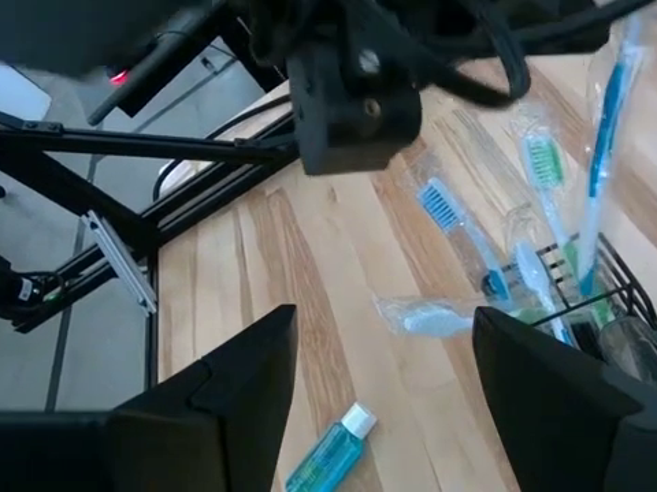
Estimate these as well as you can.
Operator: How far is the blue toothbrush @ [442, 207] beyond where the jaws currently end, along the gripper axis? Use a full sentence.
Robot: The along-axis distance from the fingertips to the blue toothbrush @ [442, 207] works out to 0.140 meters.
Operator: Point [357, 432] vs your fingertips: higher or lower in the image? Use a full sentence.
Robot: In the image, point [357, 432] appears lower than the fingertips.
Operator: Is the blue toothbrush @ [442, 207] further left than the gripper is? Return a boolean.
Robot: False
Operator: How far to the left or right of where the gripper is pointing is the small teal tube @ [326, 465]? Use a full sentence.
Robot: I need to move sideways to line up with the small teal tube @ [326, 465], and the move is 0.025 meters left.
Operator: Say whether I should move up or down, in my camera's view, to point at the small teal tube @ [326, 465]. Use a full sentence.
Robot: The gripper, to aim squarely at the small teal tube @ [326, 465], must move in the image down.
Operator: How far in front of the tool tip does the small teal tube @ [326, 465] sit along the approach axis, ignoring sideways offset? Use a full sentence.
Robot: For the fingertips to be even with the small teal tube @ [326, 465], the arm must advance 0.171 meters.
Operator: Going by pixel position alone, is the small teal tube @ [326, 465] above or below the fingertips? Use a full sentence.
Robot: The small teal tube @ [326, 465] appears below the fingertips in the camera image.
